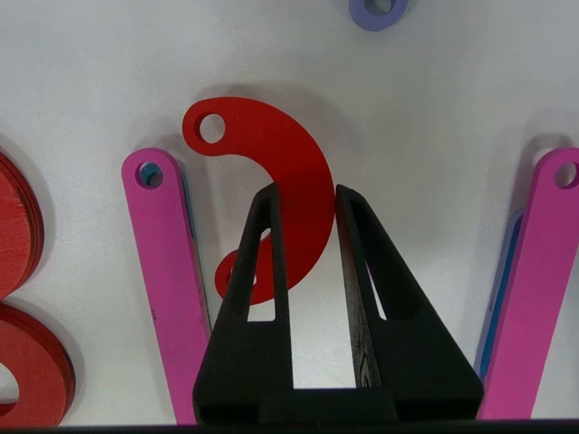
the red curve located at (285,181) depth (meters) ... 0.13
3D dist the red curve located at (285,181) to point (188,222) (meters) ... 0.04
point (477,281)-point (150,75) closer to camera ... point (150,75)
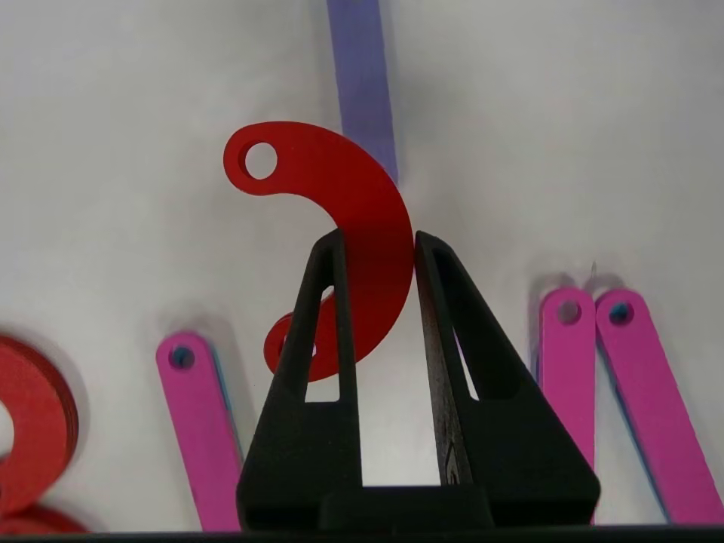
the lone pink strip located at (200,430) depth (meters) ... 0.18
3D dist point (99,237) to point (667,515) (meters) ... 0.25
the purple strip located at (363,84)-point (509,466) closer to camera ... point (509,466)
